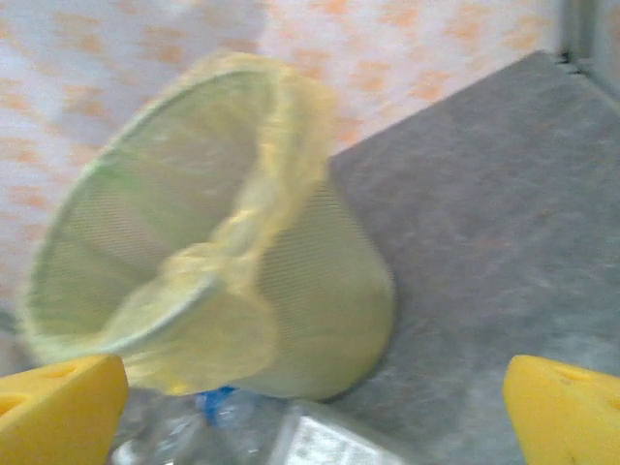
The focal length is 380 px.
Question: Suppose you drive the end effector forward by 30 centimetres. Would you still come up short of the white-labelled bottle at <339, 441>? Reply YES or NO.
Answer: NO

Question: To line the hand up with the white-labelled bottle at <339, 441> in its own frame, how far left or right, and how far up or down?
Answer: It's 23 millimetres to the right and 251 millimetres down in the gripper's frame.

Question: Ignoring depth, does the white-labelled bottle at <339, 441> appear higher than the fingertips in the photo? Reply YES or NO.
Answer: NO.

